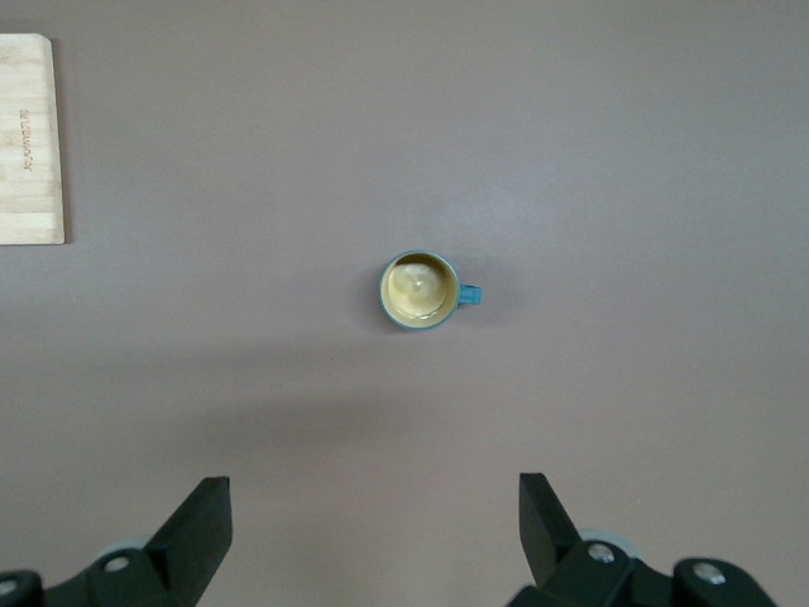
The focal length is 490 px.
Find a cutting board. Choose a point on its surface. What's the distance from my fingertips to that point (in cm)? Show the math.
Where the fingertips would meet: at (375, 483), depth ~ 16.4 cm
Cutting board: at (32, 220), depth ~ 57.2 cm
Ahead = object depth - fingertip depth = 57.2 - 16.4 = 40.8 cm
Right of the fingertips ~ -43.2 cm
Down from the fingertips ~ -16.0 cm
Total distance = sqrt(ahead**2 + right**2 + down**2) = sqrt(40.8**2 + (-43.2)**2 + (-16.0)**2) = 61.5 cm
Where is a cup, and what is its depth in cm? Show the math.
Pixel: (422, 291)
Edge pixels: (406, 252), (444, 321)
Apparent size = sqrt((444 - 406)**2 + (321 - 252)**2) = 79 px
Physical size ~ 9.0 cm
Distance = focal length * physical size / apparent size = 490 * 9.0 / 79 = 55.8 cm
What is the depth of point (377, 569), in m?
0.613
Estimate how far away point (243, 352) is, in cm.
59.4
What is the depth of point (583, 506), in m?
0.605
